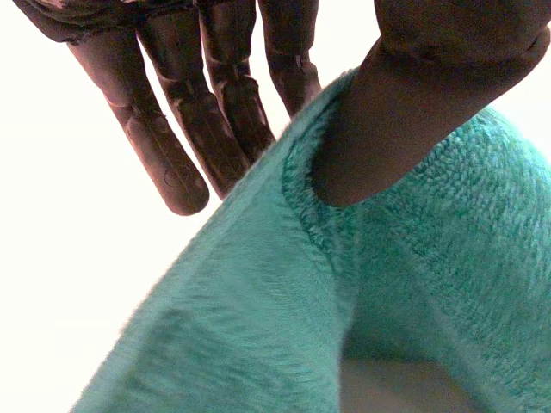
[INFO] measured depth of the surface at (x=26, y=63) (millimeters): 519
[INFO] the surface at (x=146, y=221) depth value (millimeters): 582
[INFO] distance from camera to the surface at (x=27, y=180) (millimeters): 529
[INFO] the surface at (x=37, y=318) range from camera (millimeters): 546
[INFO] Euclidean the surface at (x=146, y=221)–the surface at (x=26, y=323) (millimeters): 248
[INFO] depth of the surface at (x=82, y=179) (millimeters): 550
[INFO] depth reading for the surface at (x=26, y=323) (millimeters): 542
